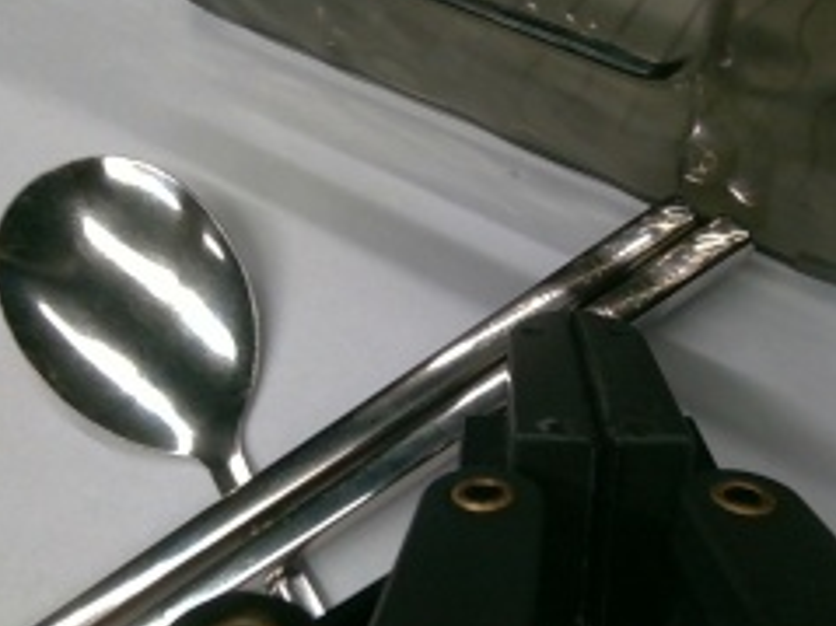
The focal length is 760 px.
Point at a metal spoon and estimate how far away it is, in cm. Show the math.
Location: (120, 278)
Edge pixels: (32, 187), (240, 429)
Apparent size = sqrt((240 - 32)**2 + (429 - 187)**2) = 319 px
Actual size ~ 5.1 cm
Distance = focal length * actual size / apparent size = 760 * 5.1 / 319 = 12.2 cm
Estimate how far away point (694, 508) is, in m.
0.066
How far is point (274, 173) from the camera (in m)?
0.139
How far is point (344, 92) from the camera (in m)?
0.144
